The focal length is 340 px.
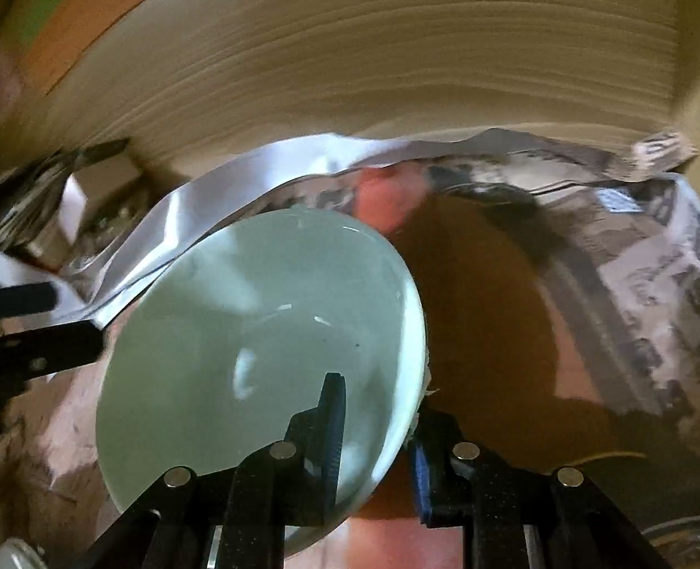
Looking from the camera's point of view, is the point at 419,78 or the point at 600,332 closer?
the point at 600,332

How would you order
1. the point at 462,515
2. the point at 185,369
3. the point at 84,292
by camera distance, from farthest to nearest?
the point at 84,292
the point at 185,369
the point at 462,515

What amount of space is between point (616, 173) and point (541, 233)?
0.263ft

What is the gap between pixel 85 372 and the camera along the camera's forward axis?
0.734ft

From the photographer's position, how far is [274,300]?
0.16 metres

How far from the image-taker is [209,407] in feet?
0.47

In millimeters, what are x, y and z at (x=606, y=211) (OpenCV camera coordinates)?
(161, -49, 169)

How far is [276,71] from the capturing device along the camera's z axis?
0.20m

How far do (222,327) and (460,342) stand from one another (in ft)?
0.37

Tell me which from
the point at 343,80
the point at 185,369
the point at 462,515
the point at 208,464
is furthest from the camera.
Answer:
the point at 343,80

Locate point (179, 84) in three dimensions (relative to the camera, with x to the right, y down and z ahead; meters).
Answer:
(-0.139, -0.161, 0.217)

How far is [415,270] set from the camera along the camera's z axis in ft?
0.61

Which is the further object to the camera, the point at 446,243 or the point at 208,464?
the point at 446,243

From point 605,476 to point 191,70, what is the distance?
0.34 metres

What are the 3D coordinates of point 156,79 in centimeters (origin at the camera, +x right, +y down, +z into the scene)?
(-16.3, -17.1, 21.4)

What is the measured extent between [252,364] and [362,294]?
0.06 meters

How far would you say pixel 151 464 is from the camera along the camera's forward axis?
0.10 meters

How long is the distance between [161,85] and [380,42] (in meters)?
0.18

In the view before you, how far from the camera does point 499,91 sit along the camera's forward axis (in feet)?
0.58

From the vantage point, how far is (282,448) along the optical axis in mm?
73

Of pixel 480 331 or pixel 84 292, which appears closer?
pixel 480 331

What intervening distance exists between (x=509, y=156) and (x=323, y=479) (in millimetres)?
226

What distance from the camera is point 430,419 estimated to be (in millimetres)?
86
